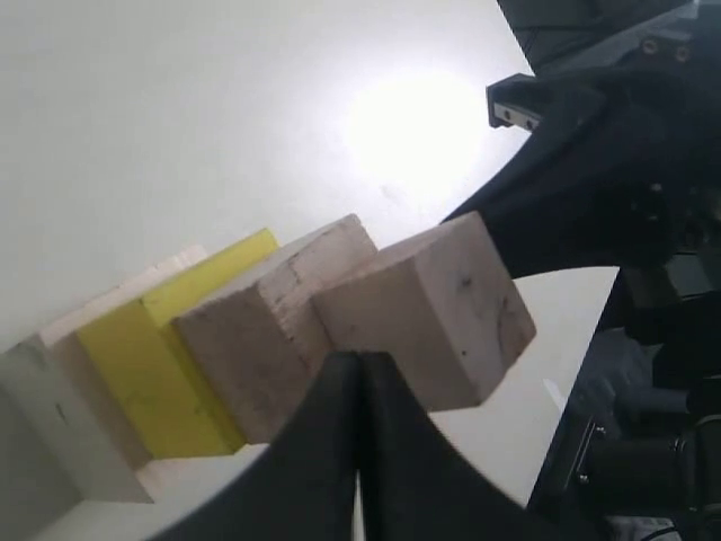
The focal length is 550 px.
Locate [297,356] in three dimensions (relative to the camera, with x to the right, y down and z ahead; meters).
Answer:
(-0.016, 0.030, 0.151)

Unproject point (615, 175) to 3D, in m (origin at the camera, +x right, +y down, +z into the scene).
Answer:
(0.087, -0.024, 0.189)

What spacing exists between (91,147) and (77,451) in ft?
0.571

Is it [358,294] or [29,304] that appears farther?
[29,304]

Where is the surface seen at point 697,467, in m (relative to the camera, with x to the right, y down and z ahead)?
(0.298, 0.195, 0.492)

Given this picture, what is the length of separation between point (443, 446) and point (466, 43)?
0.710m

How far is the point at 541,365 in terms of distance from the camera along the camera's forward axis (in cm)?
60.2

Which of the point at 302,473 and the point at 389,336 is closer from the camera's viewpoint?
the point at 302,473

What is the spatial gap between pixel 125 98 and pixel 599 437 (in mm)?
542

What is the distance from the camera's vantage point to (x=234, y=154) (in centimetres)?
40.1

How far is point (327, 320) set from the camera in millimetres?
157

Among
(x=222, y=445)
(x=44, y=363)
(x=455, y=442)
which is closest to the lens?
(x=222, y=445)

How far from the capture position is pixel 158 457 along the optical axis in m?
0.217

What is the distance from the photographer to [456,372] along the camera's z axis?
13.6 cm

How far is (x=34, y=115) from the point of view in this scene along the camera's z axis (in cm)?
31.2

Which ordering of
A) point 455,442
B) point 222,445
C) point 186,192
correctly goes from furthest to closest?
point 455,442 > point 186,192 > point 222,445

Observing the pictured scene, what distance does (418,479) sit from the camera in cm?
7.1

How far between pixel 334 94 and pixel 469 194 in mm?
196

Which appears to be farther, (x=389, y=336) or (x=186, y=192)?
(x=186, y=192)

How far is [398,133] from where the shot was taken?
1.806 feet

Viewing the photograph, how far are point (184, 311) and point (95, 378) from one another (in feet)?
0.223

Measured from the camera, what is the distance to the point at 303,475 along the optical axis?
0.235ft

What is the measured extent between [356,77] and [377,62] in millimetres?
46
